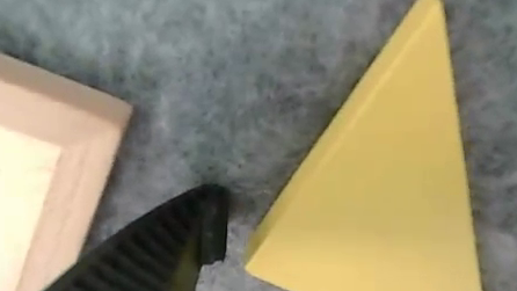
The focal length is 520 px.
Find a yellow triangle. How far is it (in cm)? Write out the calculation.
Location: (384, 196)
Edge pixels: (270, 208), (467, 182)
Size in the image = √((467 − 270)² + (208 − 182)²) = 199 px
True size ≈ 4.1 cm
Depth = focal length × true size ÷ size in the image = 520 × 4.1 ÷ 199 = 10.7 cm
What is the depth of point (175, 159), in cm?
11.9
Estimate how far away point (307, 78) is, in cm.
10.9
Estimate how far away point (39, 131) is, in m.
0.102
